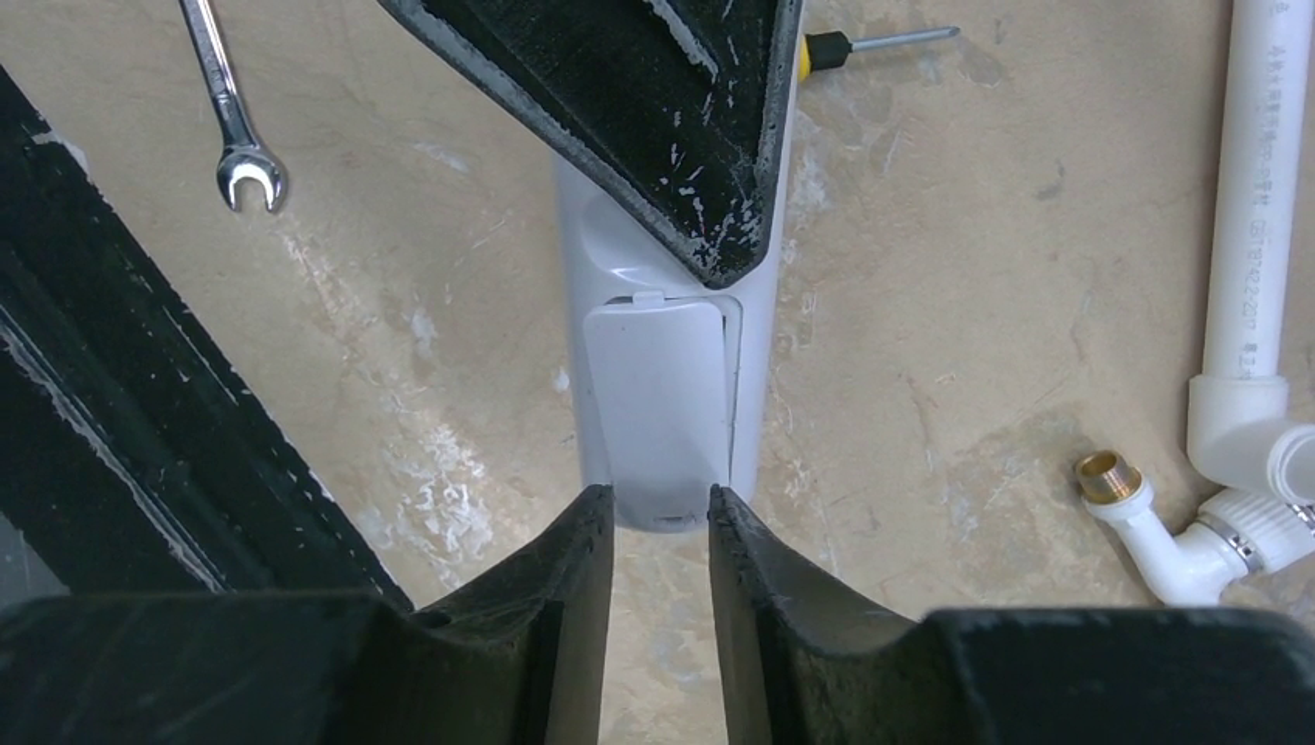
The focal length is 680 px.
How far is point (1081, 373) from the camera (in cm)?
30.6
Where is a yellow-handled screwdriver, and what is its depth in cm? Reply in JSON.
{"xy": [828, 47], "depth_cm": 26.1}
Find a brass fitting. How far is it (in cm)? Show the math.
Position in the image: (1107, 477)
Edge pixels: (1100, 452), (1118, 500)
Span in the image = √((1118 − 1100)² + (500 − 452)²) = 51 px
Real span ≈ 2.3 cm
Distance from the camera = focal length × real span / span in the image = 680 × 2.3 / 51 = 30.7 cm
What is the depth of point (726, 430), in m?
0.145
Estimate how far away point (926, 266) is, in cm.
29.2
